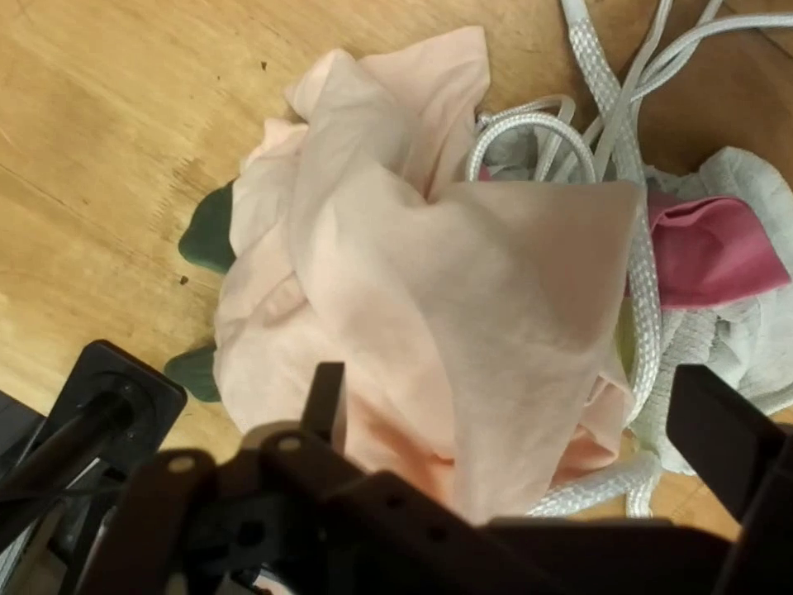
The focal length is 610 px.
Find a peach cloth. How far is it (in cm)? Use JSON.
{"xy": [416, 275], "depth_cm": 20.8}
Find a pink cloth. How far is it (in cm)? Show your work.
Position in the image: (721, 267)
Opposite edges: (712, 198), (727, 303)
Size in the image = sqrt((727 - 712)^2 + (303 - 198)^2) = 106 px
Actual size: about 5.4 cm
Depth = focal length * actual size / size in the image = 610 * 5.4 / 106 = 31.1 cm
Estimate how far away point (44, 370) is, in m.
0.421
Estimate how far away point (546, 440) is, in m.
0.213
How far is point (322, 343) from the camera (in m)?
0.239
